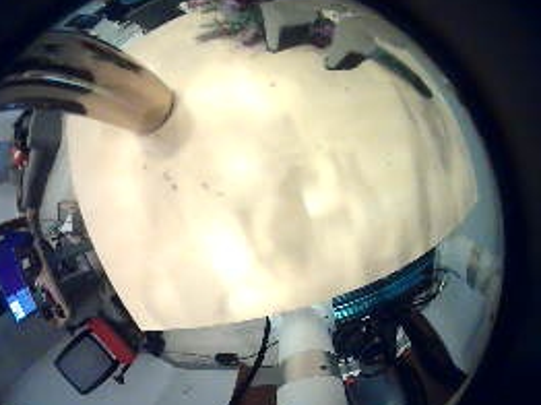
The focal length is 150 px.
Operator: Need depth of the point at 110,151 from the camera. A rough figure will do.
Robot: Along the camera's viewing axis, the point at 110,151 is 214 millimetres out.
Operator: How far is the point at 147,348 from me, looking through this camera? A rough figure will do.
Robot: The distance from the camera to the point at 147,348 comes out to 700 millimetres.
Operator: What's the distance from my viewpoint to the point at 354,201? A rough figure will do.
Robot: Relative to the camera, the point at 354,201 sits at a depth of 239 millimetres.
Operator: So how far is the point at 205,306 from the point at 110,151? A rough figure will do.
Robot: From the point at 205,306 to the point at 110,151 it is 389 millimetres.
